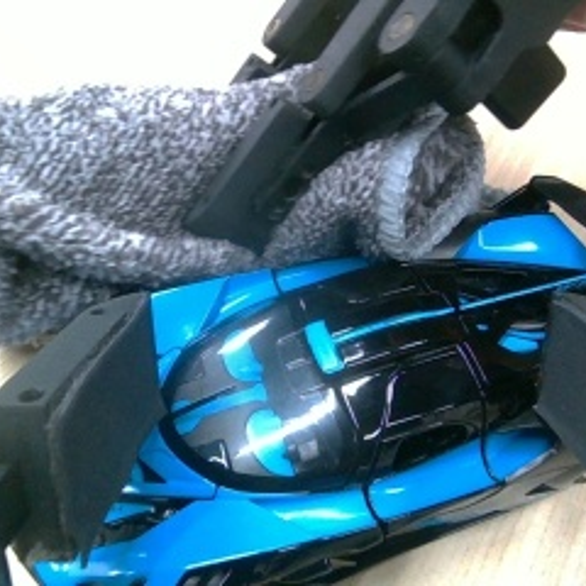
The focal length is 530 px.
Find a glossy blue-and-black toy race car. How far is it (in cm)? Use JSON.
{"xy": [350, 438], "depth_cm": 9.8}
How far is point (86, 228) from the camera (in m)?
0.113
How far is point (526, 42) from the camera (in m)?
0.089
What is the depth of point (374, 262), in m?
0.123
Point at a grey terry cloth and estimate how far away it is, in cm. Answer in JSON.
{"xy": [52, 179], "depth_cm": 11.4}
